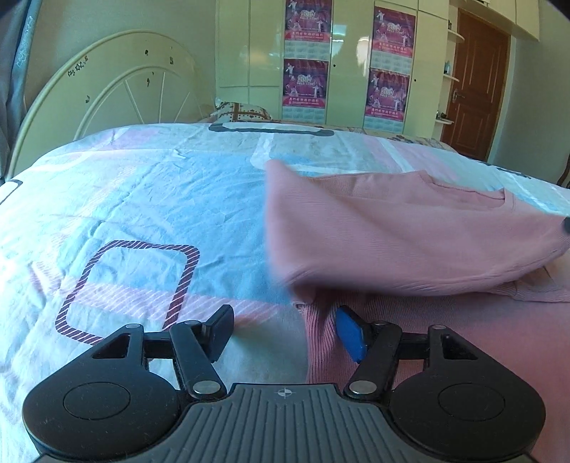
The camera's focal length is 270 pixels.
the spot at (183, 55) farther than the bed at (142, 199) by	992 millimeters.
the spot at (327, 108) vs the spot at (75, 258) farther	The spot at (327, 108).
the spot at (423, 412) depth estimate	47 millimeters.
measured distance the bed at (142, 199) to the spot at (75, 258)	107 millimeters.
